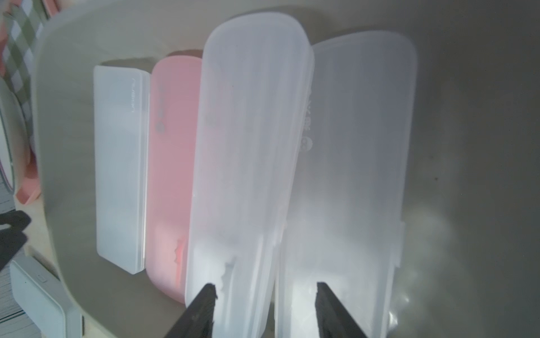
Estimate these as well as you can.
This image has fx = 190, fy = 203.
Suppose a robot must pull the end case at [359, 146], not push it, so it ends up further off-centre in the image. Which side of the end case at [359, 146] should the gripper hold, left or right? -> right
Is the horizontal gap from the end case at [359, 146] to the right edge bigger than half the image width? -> no
